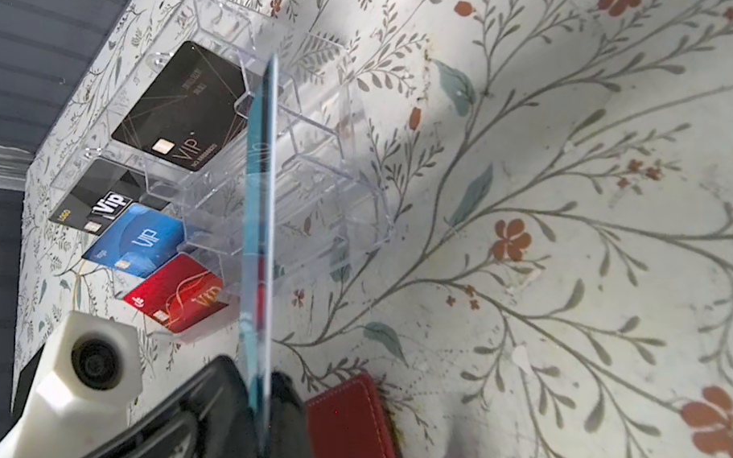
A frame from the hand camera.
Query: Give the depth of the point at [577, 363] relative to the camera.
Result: 204 mm
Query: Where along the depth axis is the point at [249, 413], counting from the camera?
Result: 94 mm
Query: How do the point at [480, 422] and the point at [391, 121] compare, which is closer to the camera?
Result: the point at [480, 422]
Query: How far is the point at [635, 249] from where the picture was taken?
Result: 193 mm
